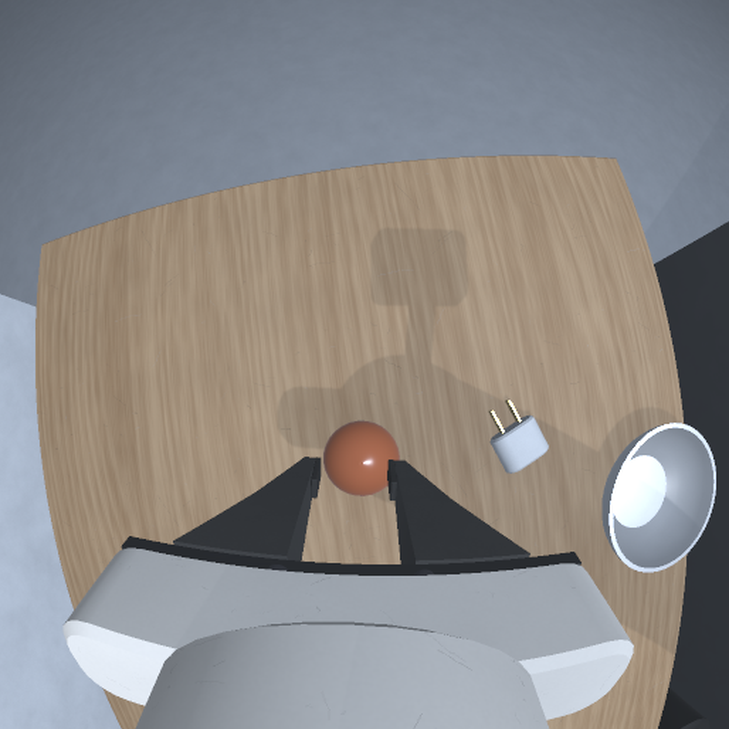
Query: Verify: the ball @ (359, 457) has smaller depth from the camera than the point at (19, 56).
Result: yes
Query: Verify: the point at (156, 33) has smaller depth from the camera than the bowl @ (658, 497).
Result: no
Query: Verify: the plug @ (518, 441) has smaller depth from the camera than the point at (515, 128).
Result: yes
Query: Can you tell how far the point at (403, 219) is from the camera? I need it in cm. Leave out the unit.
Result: 26.3
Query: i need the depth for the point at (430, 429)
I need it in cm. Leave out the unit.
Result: 24.8
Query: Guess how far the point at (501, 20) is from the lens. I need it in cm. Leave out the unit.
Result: 98.2
